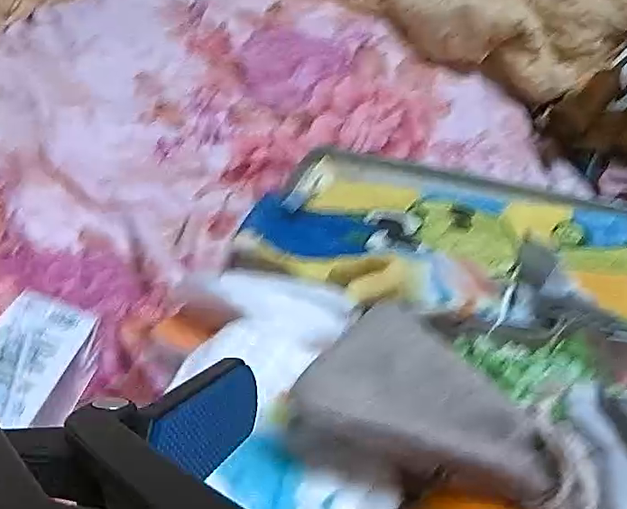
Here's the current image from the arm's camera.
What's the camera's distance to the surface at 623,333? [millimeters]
430 mm.
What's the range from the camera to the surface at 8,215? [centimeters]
40.7 cm.
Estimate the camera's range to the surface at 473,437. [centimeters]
27.8 cm.
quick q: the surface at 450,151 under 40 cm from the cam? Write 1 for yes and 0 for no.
0
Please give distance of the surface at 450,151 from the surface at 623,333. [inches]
14.7 in.
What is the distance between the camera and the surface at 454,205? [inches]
26.1 in.
